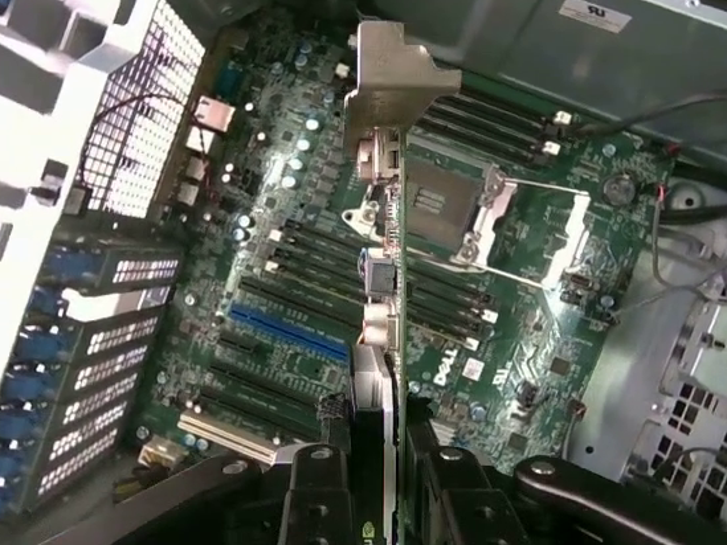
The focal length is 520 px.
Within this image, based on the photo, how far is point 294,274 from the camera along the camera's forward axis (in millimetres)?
347

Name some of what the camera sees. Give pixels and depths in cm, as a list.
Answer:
- empty processor socket (487, 217): 34.0 cm

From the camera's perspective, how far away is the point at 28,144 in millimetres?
368

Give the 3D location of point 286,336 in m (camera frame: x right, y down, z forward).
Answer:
(-0.051, 0.043, 0.346)

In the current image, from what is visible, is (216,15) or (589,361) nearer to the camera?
(216,15)

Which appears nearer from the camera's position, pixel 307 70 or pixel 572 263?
pixel 572 263

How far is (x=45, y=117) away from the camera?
368 millimetres

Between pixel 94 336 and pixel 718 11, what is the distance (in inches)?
12.33

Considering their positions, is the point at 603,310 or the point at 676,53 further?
the point at 603,310

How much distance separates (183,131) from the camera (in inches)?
12.57

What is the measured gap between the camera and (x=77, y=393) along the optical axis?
0.881 feet

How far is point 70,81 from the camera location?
204 millimetres

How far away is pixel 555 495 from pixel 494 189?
0.268m

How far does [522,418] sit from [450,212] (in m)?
0.145

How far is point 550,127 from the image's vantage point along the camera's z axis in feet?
1.072

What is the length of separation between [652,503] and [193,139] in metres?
0.305

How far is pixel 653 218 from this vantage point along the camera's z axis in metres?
0.346

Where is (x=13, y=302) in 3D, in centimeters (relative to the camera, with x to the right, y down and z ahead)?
(-14.3, 1.2, 20.7)
